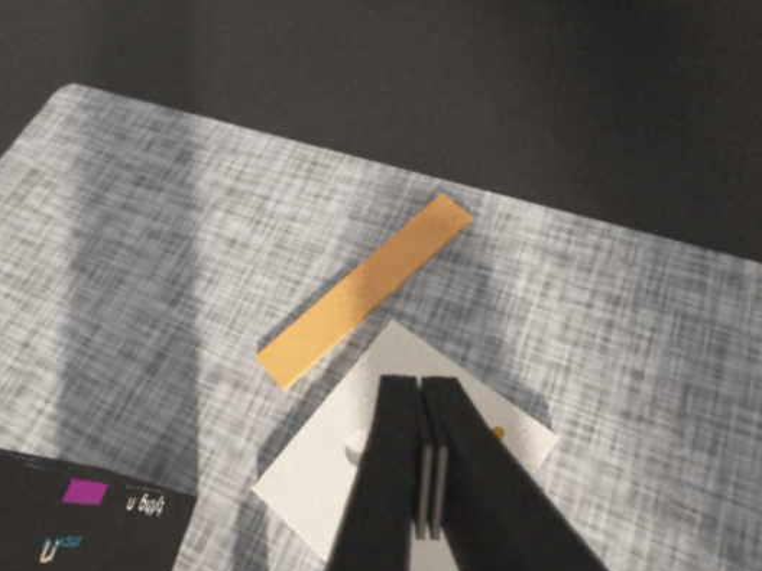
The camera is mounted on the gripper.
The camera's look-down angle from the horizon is 64 degrees.
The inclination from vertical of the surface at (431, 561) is 90 degrees.
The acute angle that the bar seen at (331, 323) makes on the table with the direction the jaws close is 44 degrees.
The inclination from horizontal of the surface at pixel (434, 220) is 0 degrees.
